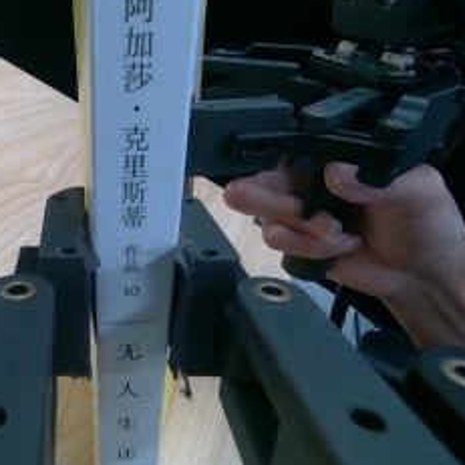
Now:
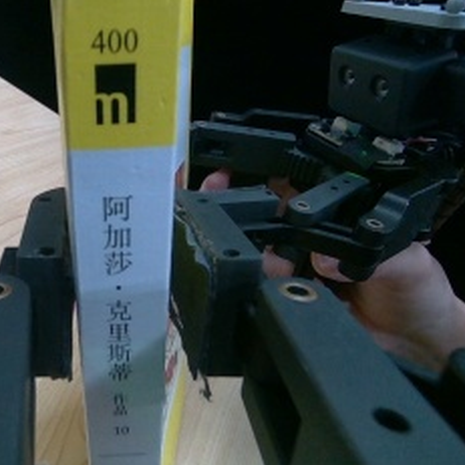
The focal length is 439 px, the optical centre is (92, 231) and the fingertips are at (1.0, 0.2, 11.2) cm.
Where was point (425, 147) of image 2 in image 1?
[436, 61]
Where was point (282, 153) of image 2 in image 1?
[286, 81]
